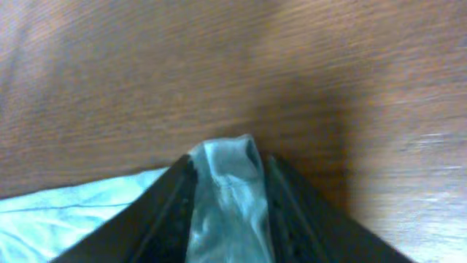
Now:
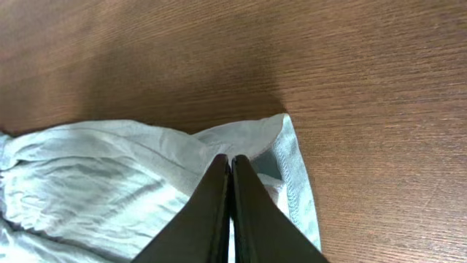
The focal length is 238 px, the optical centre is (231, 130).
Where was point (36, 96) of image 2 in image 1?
out of view
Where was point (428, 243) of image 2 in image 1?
out of view
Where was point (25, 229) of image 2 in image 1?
out of view
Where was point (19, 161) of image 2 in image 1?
out of view
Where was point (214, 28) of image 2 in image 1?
[111, 18]
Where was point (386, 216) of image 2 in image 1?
out of view
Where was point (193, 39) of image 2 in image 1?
[85, 39]
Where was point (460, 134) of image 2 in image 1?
out of view
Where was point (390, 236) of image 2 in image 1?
out of view
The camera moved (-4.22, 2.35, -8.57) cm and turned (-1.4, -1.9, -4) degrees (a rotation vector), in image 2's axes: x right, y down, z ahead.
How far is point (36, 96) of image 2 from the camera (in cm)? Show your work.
Same point in image 1: out of view, so can't triangulate
Estimated depth ≈ 36.3 cm
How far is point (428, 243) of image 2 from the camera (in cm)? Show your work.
Same point in image 1: out of view, so can't triangulate
Estimated depth ≈ 14.9 cm
